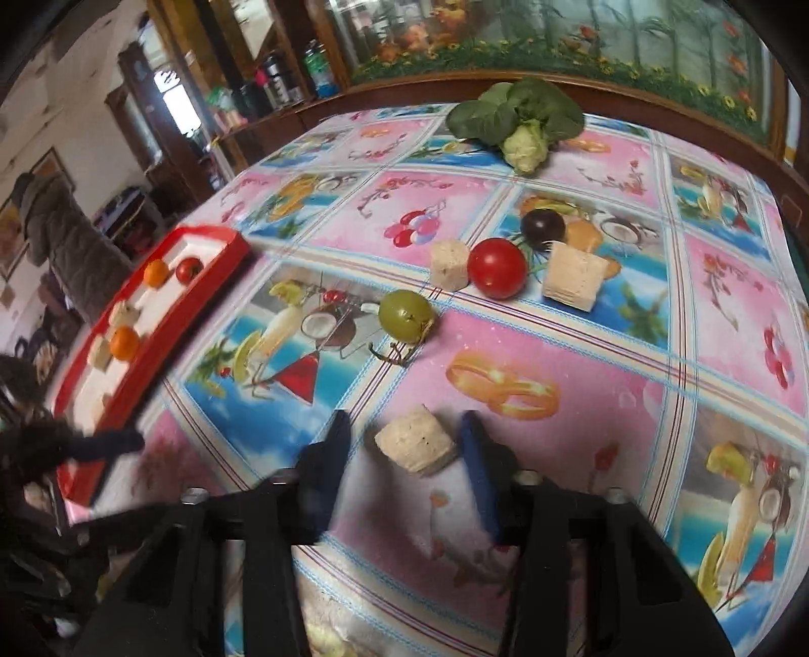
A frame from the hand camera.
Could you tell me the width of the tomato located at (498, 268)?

My estimate is 3.1 cm.

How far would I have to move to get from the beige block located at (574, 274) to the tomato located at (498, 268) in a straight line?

Approximately 3.8 cm.

